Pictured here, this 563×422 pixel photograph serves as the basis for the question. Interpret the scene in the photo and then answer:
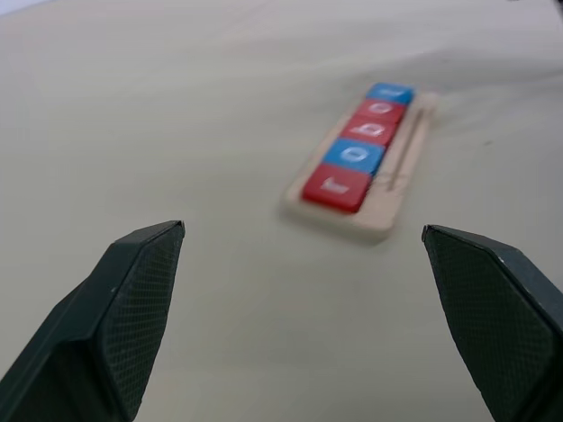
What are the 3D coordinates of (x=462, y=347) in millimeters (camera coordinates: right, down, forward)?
(44, 33, 85)

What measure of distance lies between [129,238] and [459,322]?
0.080 meters

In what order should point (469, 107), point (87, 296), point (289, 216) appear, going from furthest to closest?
point (469, 107)
point (289, 216)
point (87, 296)

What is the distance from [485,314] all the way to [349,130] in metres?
0.162

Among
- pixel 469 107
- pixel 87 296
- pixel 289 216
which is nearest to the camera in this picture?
pixel 87 296

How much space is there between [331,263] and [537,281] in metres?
0.098

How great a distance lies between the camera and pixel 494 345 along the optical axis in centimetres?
7.1

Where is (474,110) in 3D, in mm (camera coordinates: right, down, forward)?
(135, -71, 246)

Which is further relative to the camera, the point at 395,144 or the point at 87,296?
the point at 395,144

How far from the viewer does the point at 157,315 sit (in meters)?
0.078

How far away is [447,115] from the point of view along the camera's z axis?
0.243 m

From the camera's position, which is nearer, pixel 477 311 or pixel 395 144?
pixel 477 311

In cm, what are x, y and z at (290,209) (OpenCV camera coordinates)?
(0.5, -0.1, 18.2)

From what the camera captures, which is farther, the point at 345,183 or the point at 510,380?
the point at 345,183

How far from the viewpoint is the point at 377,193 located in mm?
184

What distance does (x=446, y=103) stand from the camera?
0.255 m

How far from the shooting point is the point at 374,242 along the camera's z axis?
167mm

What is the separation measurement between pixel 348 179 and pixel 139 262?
134 mm

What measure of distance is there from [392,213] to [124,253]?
0.134 m

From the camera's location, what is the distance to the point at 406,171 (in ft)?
0.652

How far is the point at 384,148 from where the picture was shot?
206 mm

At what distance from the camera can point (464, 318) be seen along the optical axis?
0.083m
